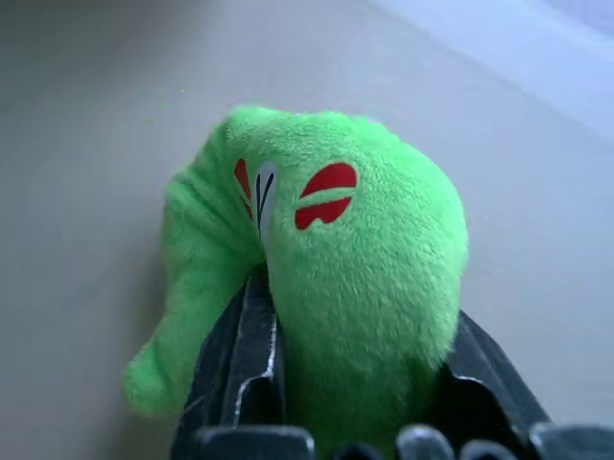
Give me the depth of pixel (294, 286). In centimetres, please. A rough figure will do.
7
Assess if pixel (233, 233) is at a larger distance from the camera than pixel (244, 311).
yes
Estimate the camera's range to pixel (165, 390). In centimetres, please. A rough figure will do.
10
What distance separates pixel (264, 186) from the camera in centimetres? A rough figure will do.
9
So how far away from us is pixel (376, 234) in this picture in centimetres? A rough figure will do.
6
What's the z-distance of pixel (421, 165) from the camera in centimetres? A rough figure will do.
8
